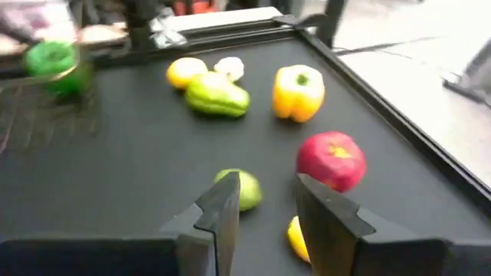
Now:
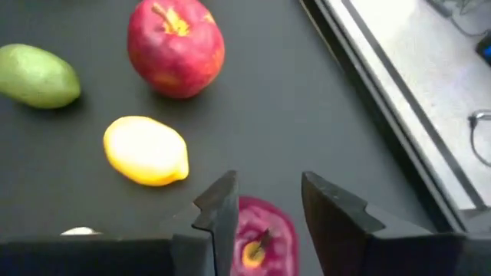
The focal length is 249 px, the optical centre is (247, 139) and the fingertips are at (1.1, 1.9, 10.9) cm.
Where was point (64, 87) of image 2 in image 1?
[254, 197]
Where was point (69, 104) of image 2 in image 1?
[252, 207]
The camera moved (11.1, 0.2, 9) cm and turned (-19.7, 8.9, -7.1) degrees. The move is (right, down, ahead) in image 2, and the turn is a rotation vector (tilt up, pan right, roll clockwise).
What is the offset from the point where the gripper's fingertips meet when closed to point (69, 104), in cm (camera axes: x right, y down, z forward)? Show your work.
Same point in image 1: (252, 207)
Lens distortion: small
Corrected for the turn = (252, 207) rotated by (19.7, -8.9, 7.1) degrees = (210, 118)
Parallax in x = 210 − 69 = 141 px
Pixels from centre = 210 − 247 = -37 px
Depth = (focal length × move right − pixels from centre × move ahead) ÷ parallax = (249 × 11.1 − (-37) × 9) ÷ 141 = (2763.9 − (-333)) ÷ 141 = 3096.9 ÷ 141 = 22.0 cm
Right of the camera = (x − centre x) × depth ÷ focal length = (69 − 247) × 22.0 ÷ 249 = -15.7 cm
Down from the camera = (y − centre y) × depth ÷ focal length = (104 − 139) × 22.0 ÷ 249 = -3.1 cm
Offset = (right, down, depth) − fingertips = (-15.7, -3.1, 22.0) − (1.1, 1.9, 10.9) = (-16.8, -5.0, 11.1) cm
If I closed now, would that point be between the fingertips? no
